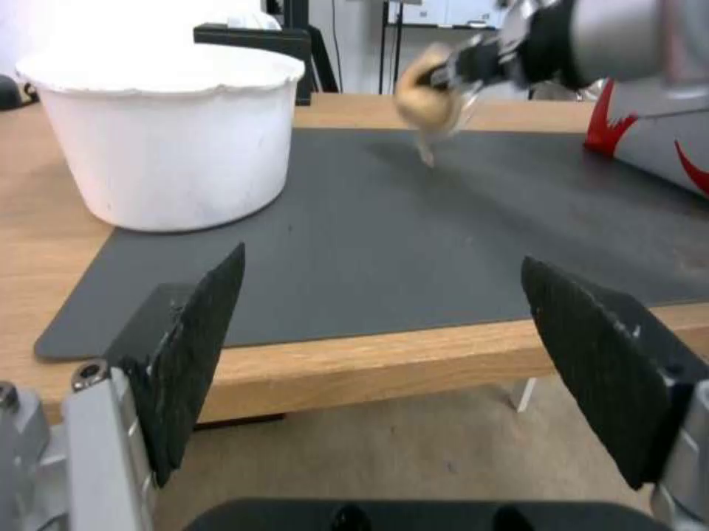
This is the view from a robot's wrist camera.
Please verify whether the lens is less than 0.5m from the point at (x=190, y=490).
no
Depth check: which is nearer the camera, the point at (x=54, y=150) or the point at (x=465, y=488)?
point at (x=54, y=150)
Checking: how far is the point at (x=489, y=125) from my camera right now (meters)? Just the number.
0.664
What's the camera depth reading for the point at (x=605, y=414) (meters)? Just the number.
0.092
What's the distance from my viewpoint to the point at (x=229, y=477) (meters)? Just the number.
1.009
Guess how far the point at (x=375, y=464) is from the lens. Measure in meters. Just the number.
1.058
